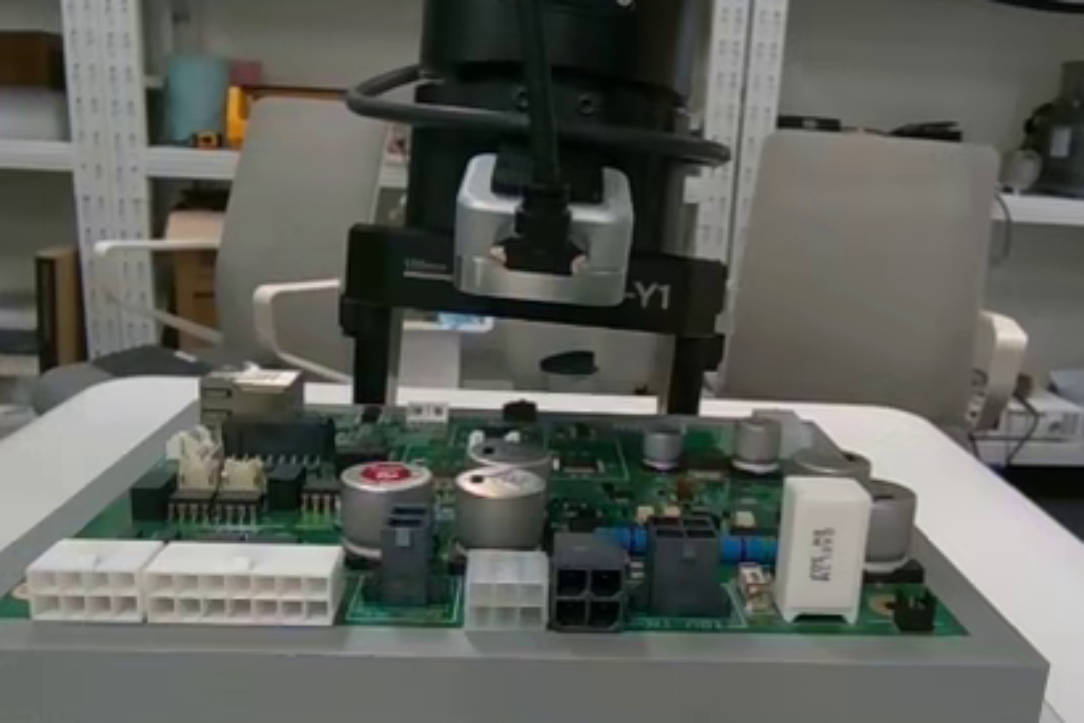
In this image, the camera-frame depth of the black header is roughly 0.18 m.
